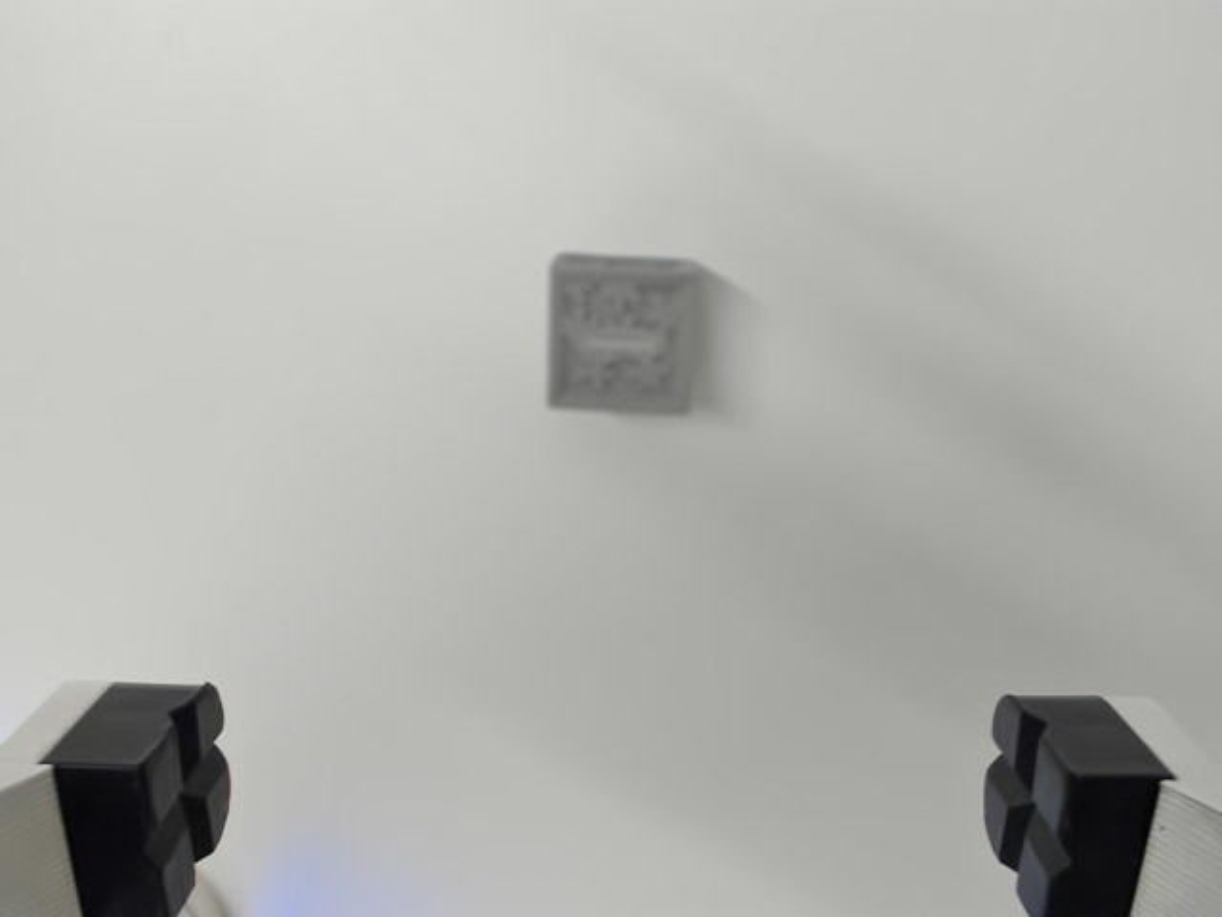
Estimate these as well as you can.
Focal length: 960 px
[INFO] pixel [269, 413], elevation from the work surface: 0 centimetres
